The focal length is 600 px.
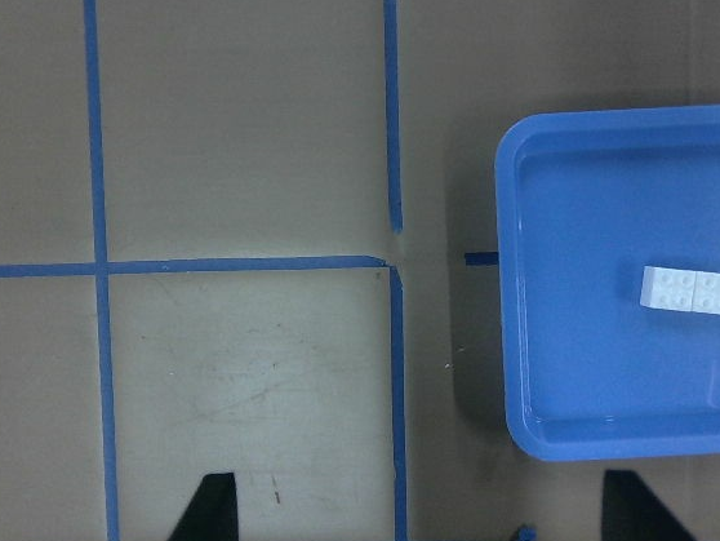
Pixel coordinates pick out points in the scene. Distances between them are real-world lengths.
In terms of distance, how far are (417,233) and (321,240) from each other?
3.04 inches

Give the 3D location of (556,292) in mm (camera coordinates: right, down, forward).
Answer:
(159, 18, 479)

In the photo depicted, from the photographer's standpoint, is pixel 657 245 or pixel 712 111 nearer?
pixel 712 111

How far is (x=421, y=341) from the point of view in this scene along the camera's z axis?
48.5cm

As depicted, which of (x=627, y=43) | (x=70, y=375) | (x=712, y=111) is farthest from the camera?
(x=70, y=375)

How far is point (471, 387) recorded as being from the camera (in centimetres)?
48.5

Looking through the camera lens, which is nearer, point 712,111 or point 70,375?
point 712,111

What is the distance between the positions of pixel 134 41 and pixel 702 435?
0.538m

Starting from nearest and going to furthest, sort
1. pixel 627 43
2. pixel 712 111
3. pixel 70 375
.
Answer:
1. pixel 712 111
2. pixel 627 43
3. pixel 70 375

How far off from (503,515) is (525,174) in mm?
278

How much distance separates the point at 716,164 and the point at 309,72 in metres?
0.333

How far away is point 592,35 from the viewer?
18.36 inches

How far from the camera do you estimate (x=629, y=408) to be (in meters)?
0.482

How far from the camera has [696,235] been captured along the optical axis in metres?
0.472

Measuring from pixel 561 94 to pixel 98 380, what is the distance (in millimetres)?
439

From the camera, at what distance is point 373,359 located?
487mm

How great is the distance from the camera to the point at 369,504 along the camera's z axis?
19.44 inches

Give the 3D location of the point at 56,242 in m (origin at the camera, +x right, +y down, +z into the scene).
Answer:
(-0.246, -0.023, 0.491)

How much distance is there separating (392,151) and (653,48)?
0.222 m

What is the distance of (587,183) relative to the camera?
1.551 ft

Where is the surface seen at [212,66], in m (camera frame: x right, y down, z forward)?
(-0.118, -0.163, 0.479)

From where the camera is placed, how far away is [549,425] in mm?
481
